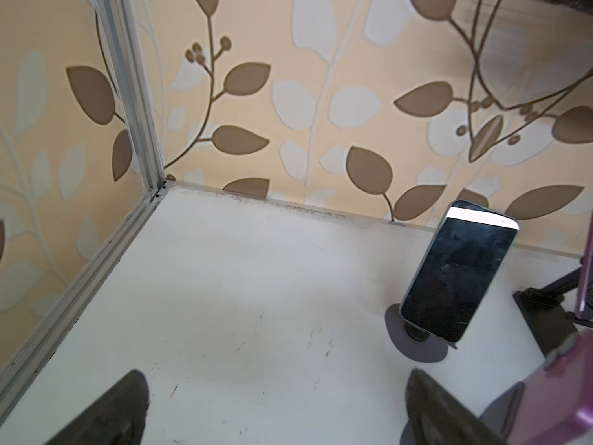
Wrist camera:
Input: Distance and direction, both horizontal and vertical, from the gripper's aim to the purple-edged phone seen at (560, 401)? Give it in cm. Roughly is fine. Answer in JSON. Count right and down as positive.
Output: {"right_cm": 16, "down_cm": 5}
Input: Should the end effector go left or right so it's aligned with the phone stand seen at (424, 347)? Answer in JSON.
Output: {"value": "right"}
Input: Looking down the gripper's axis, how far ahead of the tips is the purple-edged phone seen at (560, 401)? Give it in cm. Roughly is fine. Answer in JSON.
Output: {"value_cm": 3}
